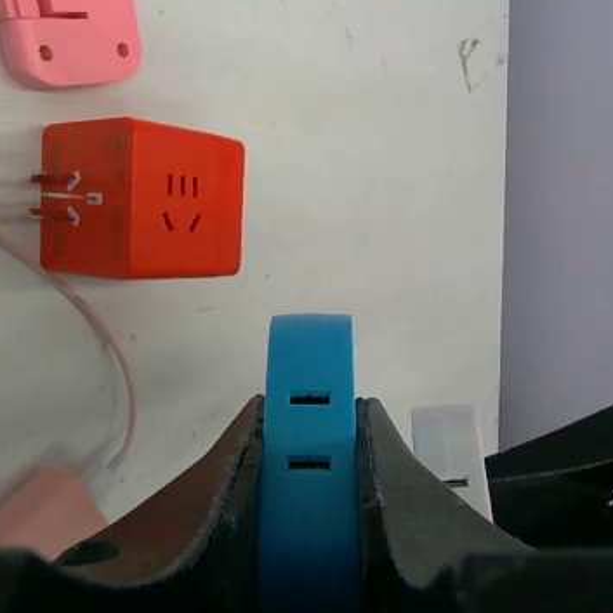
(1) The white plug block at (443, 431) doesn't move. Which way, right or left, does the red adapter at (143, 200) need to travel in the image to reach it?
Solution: right
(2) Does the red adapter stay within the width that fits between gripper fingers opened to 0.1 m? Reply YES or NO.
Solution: YES
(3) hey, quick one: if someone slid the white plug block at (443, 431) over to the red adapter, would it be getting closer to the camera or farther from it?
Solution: farther
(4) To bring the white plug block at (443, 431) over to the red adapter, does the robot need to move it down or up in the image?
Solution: up
